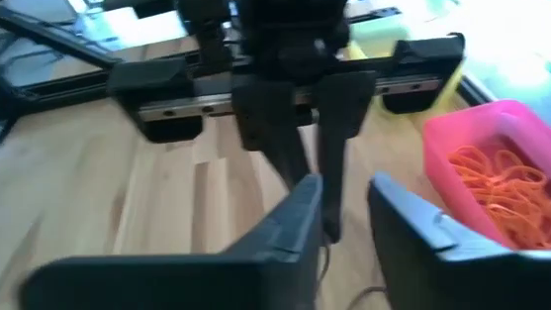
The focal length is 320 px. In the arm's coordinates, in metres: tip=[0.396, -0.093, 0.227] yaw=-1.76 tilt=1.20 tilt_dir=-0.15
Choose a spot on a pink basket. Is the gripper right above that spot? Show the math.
Pink basket: pixel (509, 186)
Where the gripper would land: below the image
Gap right in the image ≈ 0.175 m
Gap up in the image ≈ 0.144 m
Image right, in the arm's axes = (cos(yaw), sin(yaw)) = (cos(-1.76), sin(-1.76)) = (-0.188, -0.982)
Image up, in the arm's axes = (-sin(yaw), cos(yaw)) = (0.982, -0.188)
Move = gap right × image right + gap up × image up = 0.175 × (-0.188, -0.982) + 0.144 × (0.982, -0.188) = (0.109, -0.199) m
New position = tip + move = (0.396, -0.093) + (0.109, -0.199) = (0.505, -0.292) m
Length of the move = √(0.109² + (-0.199)²) = 0.227 m
Lined up (within 0.02 m)? 0.227 ≥ 0.02, so no
